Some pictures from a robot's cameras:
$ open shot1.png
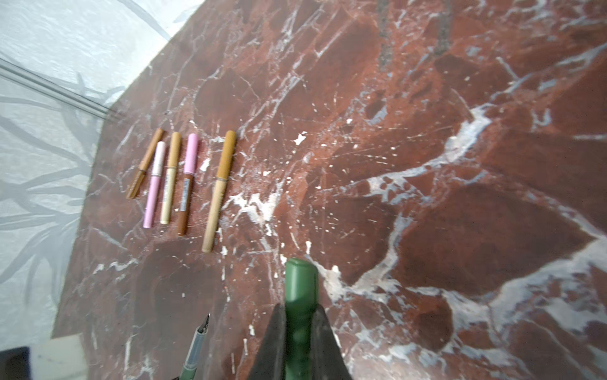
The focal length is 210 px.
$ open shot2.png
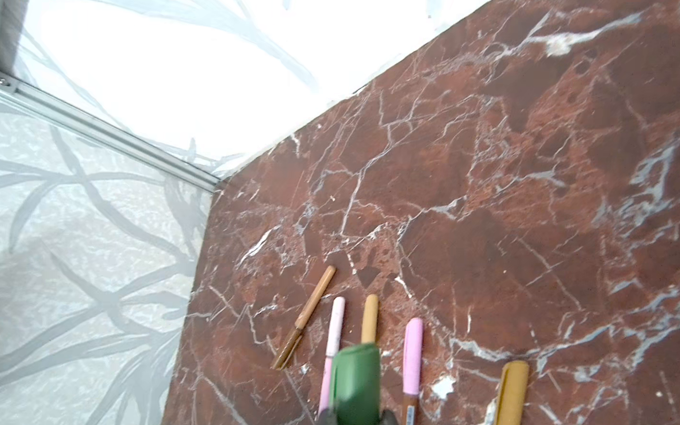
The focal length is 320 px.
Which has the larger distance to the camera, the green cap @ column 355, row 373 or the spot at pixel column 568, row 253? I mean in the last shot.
the spot at pixel column 568, row 253
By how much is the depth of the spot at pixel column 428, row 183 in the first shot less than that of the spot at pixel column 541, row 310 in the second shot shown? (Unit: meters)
0.078 m
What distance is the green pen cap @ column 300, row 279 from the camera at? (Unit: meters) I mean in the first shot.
approximately 0.087 m
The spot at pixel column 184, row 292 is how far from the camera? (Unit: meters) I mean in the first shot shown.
approximately 0.262 m
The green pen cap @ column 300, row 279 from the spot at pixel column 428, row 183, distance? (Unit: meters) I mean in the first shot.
approximately 0.113 m
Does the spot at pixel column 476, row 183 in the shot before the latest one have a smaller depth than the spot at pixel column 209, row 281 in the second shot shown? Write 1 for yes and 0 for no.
1
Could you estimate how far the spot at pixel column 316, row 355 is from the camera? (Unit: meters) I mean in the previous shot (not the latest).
approximately 0.065 m
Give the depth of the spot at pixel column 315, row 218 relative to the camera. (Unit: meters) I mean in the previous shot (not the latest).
approximately 0.187 m
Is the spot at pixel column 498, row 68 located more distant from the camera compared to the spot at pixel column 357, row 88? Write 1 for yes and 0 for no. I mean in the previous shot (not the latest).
0
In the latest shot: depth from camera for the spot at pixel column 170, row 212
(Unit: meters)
approximately 0.734 m
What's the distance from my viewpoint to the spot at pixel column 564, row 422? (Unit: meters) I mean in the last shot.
approximately 0.192 m
